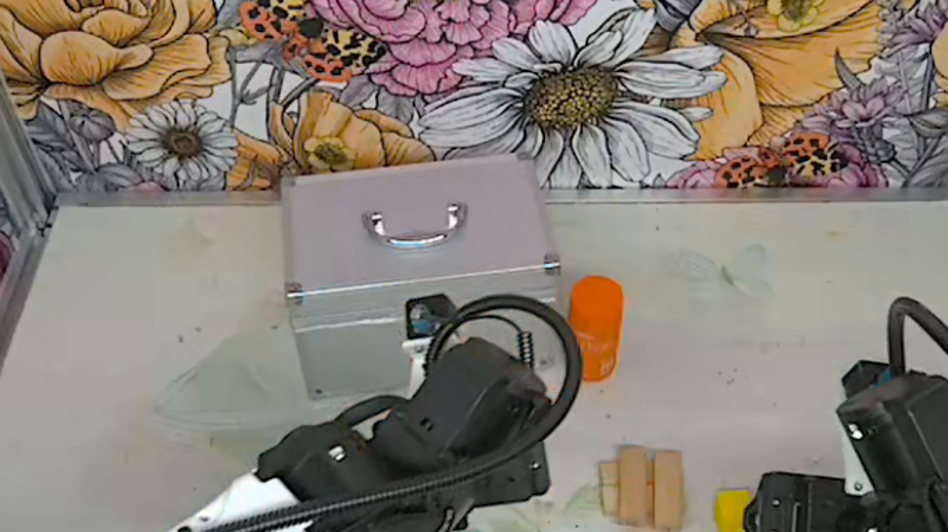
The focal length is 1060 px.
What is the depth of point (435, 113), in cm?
118.6
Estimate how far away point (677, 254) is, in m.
1.200
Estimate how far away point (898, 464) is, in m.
0.604
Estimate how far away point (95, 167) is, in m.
1.253
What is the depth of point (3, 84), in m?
1.150
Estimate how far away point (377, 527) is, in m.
0.545
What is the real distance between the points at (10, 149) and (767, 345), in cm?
86.4
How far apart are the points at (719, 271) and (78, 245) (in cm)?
72.0
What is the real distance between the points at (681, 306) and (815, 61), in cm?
29.6
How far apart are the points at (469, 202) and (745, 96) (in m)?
0.369
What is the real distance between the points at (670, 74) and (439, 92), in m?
0.253
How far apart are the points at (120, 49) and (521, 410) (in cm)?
73.5
